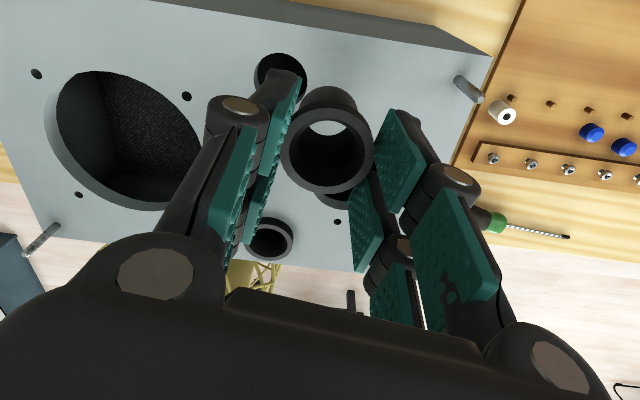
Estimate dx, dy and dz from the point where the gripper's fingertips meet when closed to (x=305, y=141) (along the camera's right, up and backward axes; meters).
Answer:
(-0.010, 0.016, -0.035)

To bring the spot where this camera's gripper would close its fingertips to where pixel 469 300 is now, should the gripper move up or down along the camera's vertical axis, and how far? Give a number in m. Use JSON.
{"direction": "down", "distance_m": 0.032}

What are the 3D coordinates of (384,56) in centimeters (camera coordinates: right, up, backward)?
(3.7, 8.3, -18.7)

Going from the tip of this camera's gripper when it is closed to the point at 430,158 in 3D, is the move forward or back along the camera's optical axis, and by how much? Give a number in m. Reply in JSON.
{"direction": "back", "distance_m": 0.027}

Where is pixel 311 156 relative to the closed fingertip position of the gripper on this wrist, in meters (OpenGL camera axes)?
(-0.007, 0.008, -0.029)

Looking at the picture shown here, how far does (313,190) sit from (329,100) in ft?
0.130

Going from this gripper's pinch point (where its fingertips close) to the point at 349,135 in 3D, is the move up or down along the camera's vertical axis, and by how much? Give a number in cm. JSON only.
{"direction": "up", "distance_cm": 2.0}

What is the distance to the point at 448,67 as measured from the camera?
190mm

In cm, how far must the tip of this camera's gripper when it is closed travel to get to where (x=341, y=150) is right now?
3.8

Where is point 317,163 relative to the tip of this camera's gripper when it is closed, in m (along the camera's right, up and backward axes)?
(-0.004, 0.004, -0.027)

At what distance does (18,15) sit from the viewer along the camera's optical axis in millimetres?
180

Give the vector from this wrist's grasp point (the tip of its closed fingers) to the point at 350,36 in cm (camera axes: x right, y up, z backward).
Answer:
(1.5, 7.8, -5.3)

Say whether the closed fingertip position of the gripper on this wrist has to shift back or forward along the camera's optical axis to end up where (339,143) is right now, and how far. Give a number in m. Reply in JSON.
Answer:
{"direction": "forward", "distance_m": 0.043}

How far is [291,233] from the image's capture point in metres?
0.262

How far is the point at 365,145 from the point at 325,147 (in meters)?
0.041

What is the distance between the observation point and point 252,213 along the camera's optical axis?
108mm

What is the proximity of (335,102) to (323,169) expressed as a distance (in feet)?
0.108

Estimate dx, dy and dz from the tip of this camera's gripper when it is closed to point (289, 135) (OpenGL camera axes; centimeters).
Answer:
(-1.5, 1.3, -0.3)

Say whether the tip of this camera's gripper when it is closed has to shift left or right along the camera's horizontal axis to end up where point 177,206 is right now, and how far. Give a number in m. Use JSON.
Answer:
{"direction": "left", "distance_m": 0.027}

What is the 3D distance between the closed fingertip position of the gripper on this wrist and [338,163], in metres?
0.027
